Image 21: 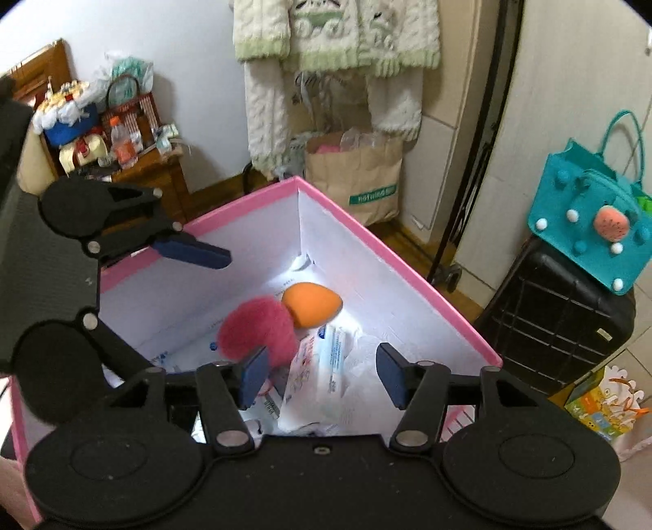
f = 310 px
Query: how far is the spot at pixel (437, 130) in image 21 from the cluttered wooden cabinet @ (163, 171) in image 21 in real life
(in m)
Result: 0.884
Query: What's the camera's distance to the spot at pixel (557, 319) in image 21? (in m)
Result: 0.528
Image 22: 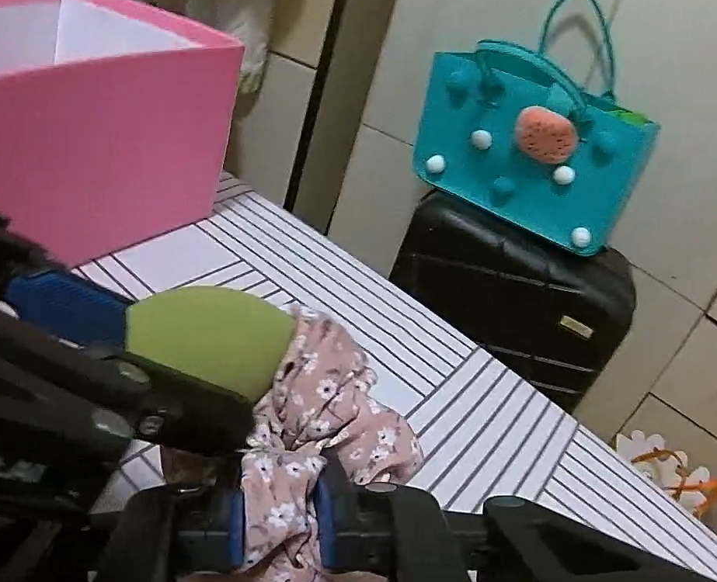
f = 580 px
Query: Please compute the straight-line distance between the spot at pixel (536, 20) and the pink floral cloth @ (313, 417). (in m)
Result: 0.844
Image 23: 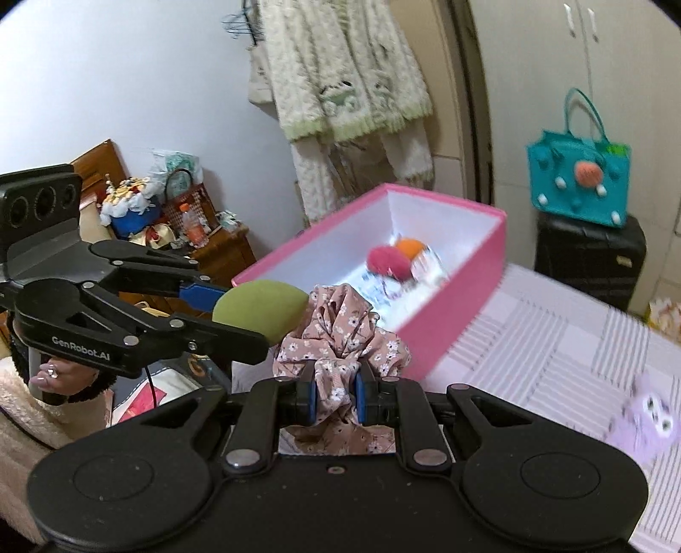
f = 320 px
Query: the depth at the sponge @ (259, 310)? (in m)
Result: 0.160
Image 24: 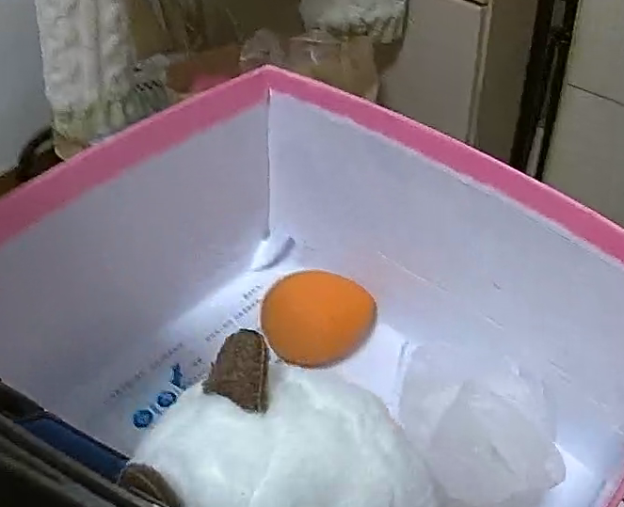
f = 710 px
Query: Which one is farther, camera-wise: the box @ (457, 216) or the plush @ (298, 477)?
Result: box
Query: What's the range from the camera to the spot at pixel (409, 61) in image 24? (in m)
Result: 1.147
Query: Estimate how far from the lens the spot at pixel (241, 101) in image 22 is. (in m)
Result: 1.208
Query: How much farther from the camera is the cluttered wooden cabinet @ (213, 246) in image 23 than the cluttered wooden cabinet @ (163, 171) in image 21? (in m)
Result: 0.249
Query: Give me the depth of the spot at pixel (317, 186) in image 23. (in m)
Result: 0.987
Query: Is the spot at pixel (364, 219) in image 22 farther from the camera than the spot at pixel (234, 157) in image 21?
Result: no
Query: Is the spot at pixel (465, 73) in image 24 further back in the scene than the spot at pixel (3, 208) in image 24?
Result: yes
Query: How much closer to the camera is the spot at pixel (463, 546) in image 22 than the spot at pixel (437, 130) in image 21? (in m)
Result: 0.767
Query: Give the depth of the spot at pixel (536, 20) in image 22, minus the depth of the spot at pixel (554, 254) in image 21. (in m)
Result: 0.297
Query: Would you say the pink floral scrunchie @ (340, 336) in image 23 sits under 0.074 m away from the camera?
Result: no
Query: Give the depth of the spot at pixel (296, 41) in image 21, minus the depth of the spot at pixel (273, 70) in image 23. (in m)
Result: -0.212
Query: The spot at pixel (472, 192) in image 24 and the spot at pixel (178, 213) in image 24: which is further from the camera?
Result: spot at pixel (178, 213) in image 24
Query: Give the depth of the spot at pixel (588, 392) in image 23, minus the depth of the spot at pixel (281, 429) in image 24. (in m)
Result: 0.103
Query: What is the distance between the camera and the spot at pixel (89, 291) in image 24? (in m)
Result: 0.262
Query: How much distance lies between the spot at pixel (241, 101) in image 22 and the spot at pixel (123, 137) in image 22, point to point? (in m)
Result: 1.037
